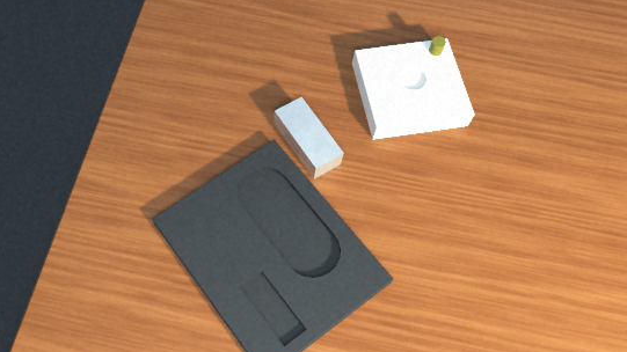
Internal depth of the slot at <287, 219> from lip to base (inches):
0.2 inches
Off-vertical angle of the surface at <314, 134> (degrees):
90 deg
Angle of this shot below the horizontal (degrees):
64 deg
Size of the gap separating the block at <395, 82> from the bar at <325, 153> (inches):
1.5 inches
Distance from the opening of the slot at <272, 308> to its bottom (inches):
0.2 inches
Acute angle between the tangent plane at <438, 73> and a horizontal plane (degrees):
0 deg
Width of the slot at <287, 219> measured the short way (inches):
1.8 inches
